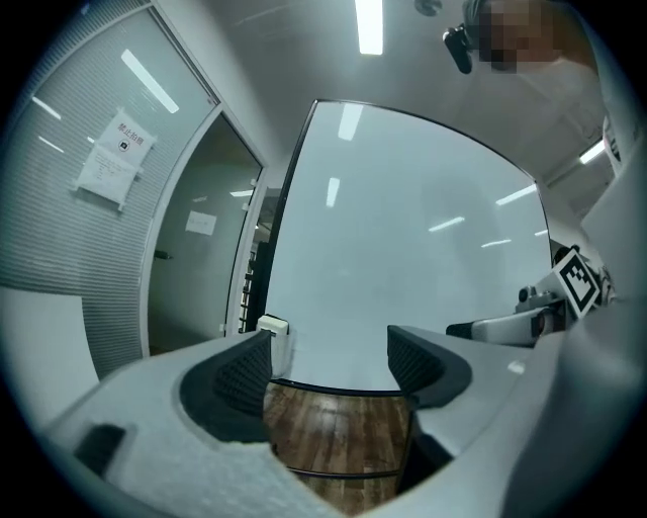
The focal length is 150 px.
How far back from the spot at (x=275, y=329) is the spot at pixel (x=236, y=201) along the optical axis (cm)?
118.4 cm
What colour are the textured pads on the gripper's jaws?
Black
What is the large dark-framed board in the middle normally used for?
It is normally used for writing and drawing on with markers that can be wiped off.
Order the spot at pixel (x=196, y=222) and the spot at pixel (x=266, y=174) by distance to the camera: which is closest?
The spot at pixel (x=196, y=222)
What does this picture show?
A wide-angle view past a gripper's two jaws shows a large whiteboard, a wood-look surface below it, a glass door with paper notices nearby on the left, and a person with a blurred face at the upper right.
